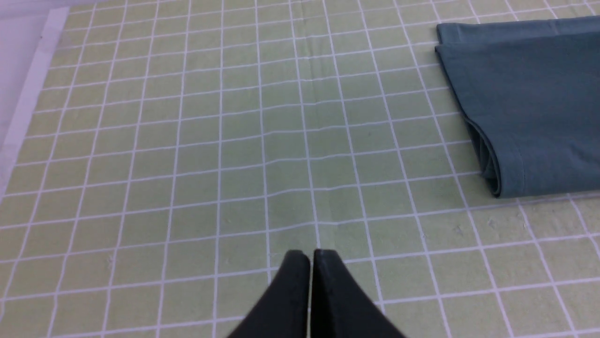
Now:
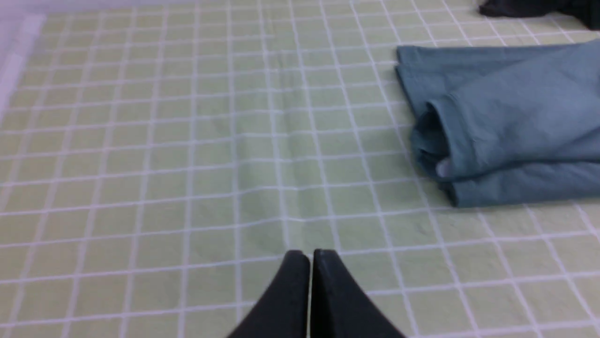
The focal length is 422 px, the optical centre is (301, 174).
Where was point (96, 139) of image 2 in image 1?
[124, 140]
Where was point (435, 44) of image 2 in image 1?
[478, 20]
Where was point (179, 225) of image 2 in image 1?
[209, 231]
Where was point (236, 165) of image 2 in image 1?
[265, 165]
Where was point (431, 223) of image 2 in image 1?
[474, 226]
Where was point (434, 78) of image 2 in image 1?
[477, 59]
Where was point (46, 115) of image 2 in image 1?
[75, 116]
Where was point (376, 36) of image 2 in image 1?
[411, 14]
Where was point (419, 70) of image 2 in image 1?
[459, 51]
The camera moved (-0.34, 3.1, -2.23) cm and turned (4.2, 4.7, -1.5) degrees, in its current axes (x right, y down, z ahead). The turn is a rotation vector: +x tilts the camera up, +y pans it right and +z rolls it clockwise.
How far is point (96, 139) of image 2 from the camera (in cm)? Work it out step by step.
Match in image 1: (124, 140)
Lens distortion: small
With the camera's turn undone = (124, 140) rotated by (-4.2, -4.7, 1.5) degrees = (83, 165)
Disparity in y = 165 - 139 = 26 px
Pixels from centre = 165 - 174 = -9 px
Depth = (focal length × move down - pixels from centre × move ahead) / disparity = (422 × 3.1 - (-9) × (-2.23)) / 26 = (1308.2 - 20.07) / 26 = 1288.13 / 26 = 49.5 cm
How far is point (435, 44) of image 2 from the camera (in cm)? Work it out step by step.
Match in image 1: (478, 20)
Lens distortion: small
With the camera's turn undone = (478, 20) rotated by (-4.2, -4.7, 1.5) degrees = (438, 62)
Disparity in y = 62 - 44 = 18 px
Pixels from centre = 62 - 174 = -112 px
Depth = (focal length × move down - pixels from centre × move ahead) / disparity = (422 × 3.1 - (-112) × (-2.23)) / 18 = (1308.2 - 249.76) / 18 = 1058.44 / 18 = 58.8 cm
